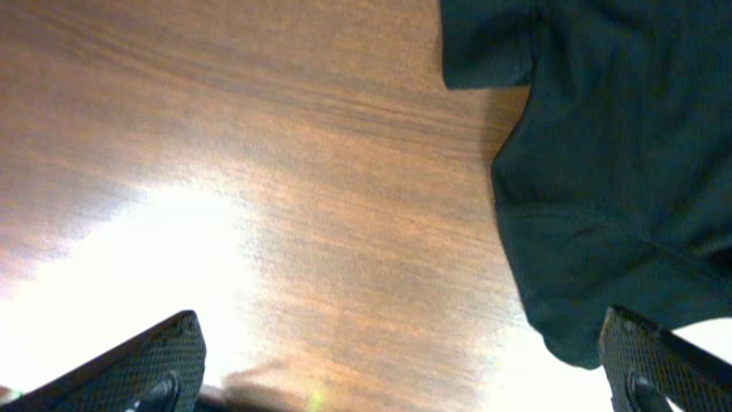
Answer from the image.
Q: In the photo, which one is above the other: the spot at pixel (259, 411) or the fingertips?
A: the fingertips
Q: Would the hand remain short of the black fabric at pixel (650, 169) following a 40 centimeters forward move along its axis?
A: no
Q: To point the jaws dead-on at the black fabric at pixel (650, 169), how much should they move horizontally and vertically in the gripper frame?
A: 7.4 inches right and 2.2 inches down
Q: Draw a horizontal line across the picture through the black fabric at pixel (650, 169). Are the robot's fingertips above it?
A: no
